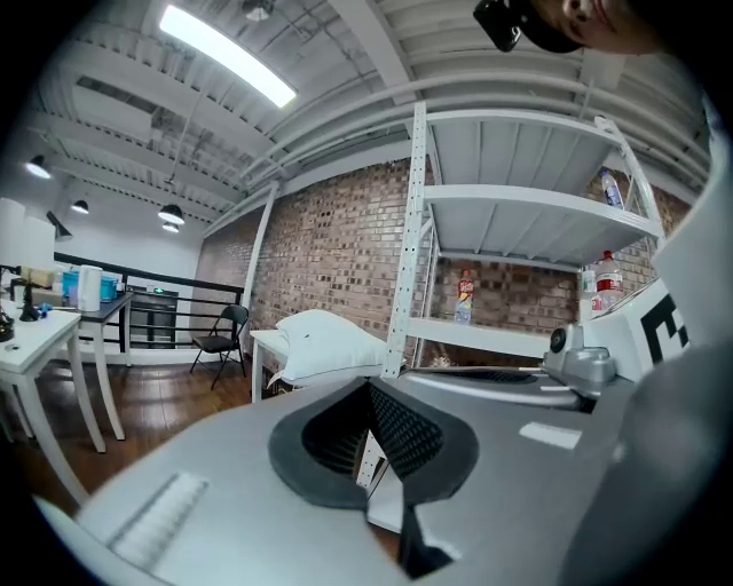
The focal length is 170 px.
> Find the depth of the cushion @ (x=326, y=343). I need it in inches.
roughly 21.6 in
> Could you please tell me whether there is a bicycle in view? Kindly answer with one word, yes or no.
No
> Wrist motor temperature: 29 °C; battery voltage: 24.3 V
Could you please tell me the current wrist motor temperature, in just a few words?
It is 29 °C.
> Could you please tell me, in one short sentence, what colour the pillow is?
The pillow is white.
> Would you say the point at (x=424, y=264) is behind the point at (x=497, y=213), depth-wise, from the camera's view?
yep
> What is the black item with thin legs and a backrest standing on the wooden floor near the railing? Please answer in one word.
Chair
